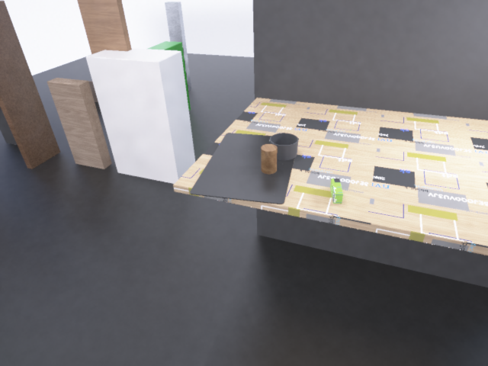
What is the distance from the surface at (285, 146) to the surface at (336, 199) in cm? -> 25.8 cm.
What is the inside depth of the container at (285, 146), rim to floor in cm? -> 4.6 cm.
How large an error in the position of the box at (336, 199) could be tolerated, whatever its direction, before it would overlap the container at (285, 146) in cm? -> 18.3 cm.
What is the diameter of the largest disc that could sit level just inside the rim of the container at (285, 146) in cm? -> 8.7 cm.
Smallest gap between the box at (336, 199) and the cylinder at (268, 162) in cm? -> 17.0 cm.
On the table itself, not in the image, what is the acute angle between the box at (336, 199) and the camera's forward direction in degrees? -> 7°.
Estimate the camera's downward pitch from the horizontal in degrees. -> 34°.
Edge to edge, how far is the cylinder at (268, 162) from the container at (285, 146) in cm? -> 4.4 cm.
